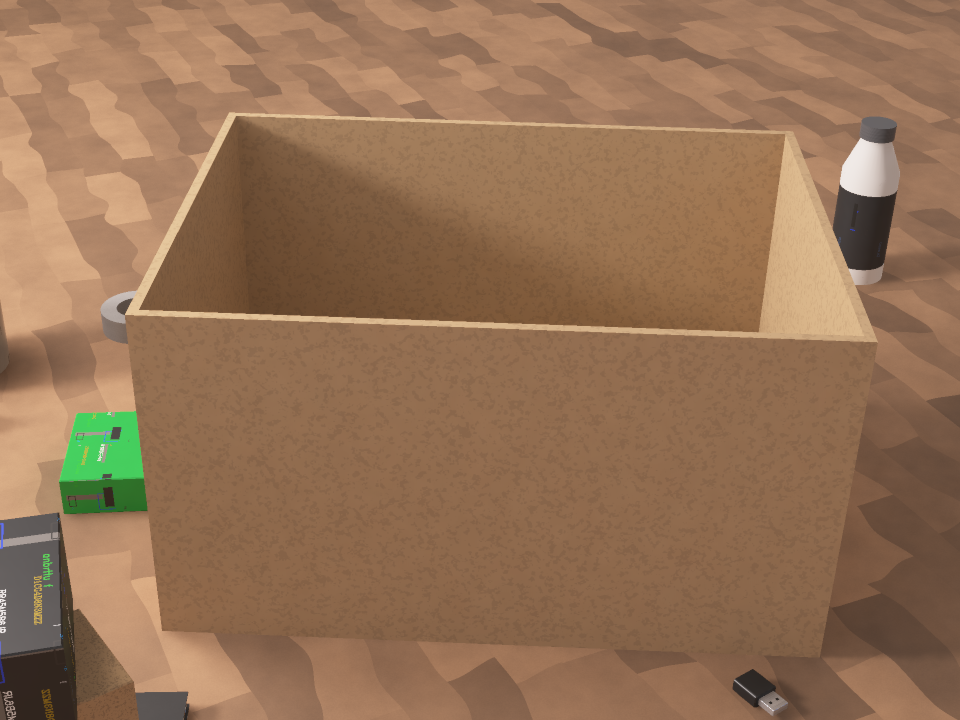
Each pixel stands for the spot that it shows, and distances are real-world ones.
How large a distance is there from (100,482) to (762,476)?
0.44 metres

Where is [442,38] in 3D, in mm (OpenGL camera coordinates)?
(-49, 417, -1878)

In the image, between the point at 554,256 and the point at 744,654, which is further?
the point at 554,256

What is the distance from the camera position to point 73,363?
1.16 metres

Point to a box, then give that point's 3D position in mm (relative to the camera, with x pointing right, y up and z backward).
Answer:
(103, 465), at (-256, -72, -985)

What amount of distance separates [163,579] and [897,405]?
0.58 metres

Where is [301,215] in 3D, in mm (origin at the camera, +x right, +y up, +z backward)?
(-131, 106, -1063)

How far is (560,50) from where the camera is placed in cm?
184.6

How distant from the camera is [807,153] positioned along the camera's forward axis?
5.139 ft

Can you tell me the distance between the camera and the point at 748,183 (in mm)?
1038

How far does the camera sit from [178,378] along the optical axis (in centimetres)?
79.2

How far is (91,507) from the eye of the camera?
3.222ft

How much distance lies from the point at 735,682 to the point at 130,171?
90.2cm

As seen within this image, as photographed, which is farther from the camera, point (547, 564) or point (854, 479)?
point (854, 479)

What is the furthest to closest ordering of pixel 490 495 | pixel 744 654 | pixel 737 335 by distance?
pixel 744 654, pixel 490 495, pixel 737 335

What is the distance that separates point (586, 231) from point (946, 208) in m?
0.55

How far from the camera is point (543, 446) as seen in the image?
806mm

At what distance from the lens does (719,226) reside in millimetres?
1055

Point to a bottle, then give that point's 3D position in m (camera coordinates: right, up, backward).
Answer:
[867, 200], at (0.337, 0.139, -1.260)
